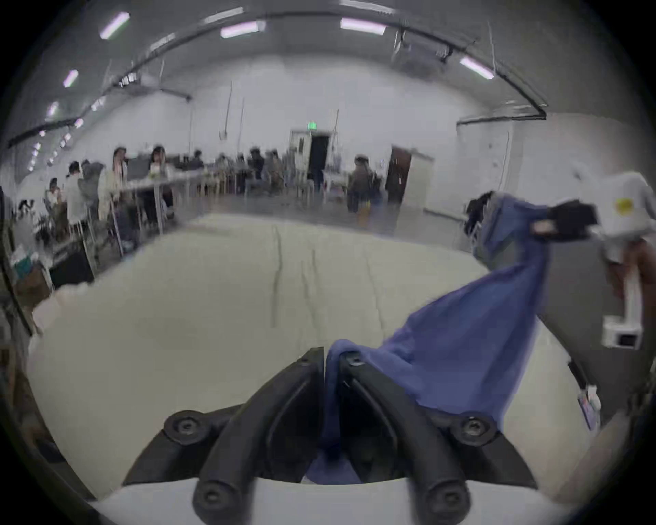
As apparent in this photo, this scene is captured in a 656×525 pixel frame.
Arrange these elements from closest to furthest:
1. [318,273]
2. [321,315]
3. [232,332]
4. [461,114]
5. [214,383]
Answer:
[214,383], [232,332], [321,315], [318,273], [461,114]

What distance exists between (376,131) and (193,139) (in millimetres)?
7049

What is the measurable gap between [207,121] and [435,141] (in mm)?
8648

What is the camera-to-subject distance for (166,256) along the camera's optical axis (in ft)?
2.06

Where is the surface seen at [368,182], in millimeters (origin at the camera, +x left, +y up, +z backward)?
(-849, 1725, -3878)

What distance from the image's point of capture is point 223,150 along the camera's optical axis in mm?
5880

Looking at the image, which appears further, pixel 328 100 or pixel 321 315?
pixel 328 100

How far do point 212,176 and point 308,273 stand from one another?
5.02 metres

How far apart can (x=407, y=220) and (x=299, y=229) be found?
13.839 ft

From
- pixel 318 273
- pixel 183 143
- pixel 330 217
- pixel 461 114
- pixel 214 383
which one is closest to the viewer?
pixel 214 383

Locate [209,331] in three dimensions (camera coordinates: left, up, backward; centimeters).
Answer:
(28.2, -16.3, -38.8)

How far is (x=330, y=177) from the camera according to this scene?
319.5 cm

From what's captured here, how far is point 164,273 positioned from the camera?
21.00 inches

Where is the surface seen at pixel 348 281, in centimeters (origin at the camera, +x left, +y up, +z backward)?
(-6.9, -6.5, -66.8)

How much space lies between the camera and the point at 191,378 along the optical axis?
0.27 m

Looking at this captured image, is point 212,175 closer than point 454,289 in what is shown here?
No

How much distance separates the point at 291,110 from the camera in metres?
5.26

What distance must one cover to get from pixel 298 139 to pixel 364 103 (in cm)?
262.5

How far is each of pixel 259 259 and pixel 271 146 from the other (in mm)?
6824

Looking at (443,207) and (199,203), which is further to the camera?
(443,207)

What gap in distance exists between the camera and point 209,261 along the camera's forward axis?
644mm

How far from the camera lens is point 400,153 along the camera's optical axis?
5817 millimetres

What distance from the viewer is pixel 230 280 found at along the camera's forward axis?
1.883ft
